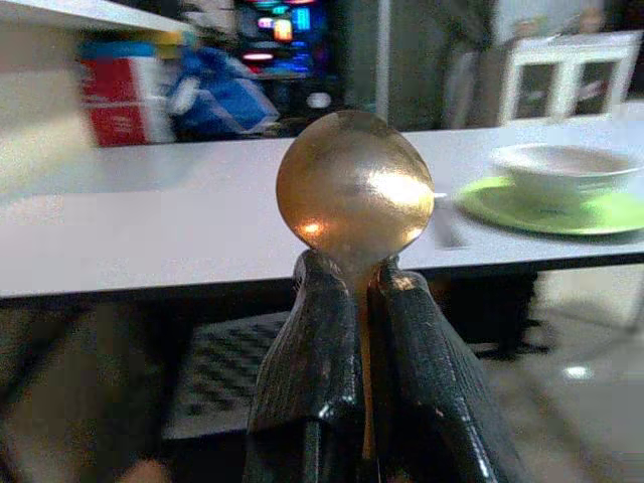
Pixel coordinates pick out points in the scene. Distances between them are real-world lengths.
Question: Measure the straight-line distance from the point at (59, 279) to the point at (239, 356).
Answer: ~59.2 centimetres

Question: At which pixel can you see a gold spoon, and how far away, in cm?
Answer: (354, 191), 10.4 centimetres

